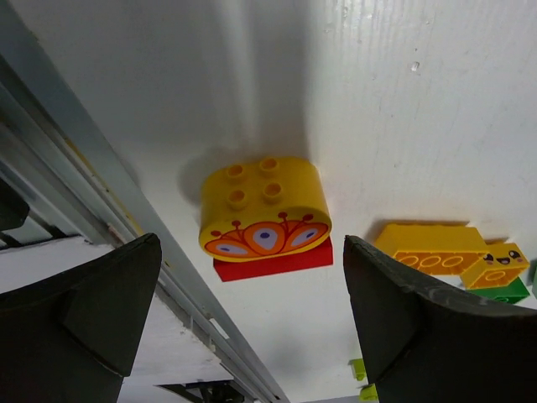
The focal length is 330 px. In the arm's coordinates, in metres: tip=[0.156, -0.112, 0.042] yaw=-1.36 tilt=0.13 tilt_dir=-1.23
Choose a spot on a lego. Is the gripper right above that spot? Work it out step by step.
Lego: pixel (263, 207)
Going straight down, the gripper lands at: (249, 236)
Gap right in the picture ≈ 0.007 m
Gap up in the picture ≈ 0.016 m
Picture right, in the arm's axes = (cos(yaw), sin(yaw)) = (cos(-1.36), sin(-1.36)) = (0.209, -0.978)
Picture up, in the arm's axes = (-sin(yaw), cos(yaw)) = (0.978, 0.209)
Move = gap right × picture right + gap up × picture up = 0.007 × (0.209, -0.978) + 0.016 × (0.978, 0.209) = (0.017, -0.004) m
Goal = tip + move = (0.156, -0.112) + (0.017, -0.004) = (0.173, -0.116) m
Length of the move = √(0.017² + (-0.004)²) = 0.017 m
Lined up (within 0.02 m)? 0.017 < 0.02, so yes
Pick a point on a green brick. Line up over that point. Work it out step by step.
Green brick: pixel (509, 294)
Going straight down, the gripper lands at: (249, 236)
Gap right in the picture ≈ 0.209 m
Gap up in the picture ≈ -0.124 m
Picture right, in the arm's axes = (cos(yaw), sin(yaw)) = (cos(-1.36), sin(-1.36)) = (0.209, -0.978)
Picture up, in the arm's axes = (-sin(yaw), cos(yaw)) = (0.978, 0.209)
Move = gap right × picture right + gap up × picture up = 0.209 × (0.209, -0.978) + (-0.124) × (0.978, 0.209) = (-0.078, -0.230) m
Goal = tip + move = (0.156, -0.112) + (-0.078, -0.230) = (0.078, -0.342) m
Length of the move = √((-0.078)² + (-0.230)²) = 0.243 m
Lined up before the move (within 0.02 m)? 0.243 ≥ 0.02, so no
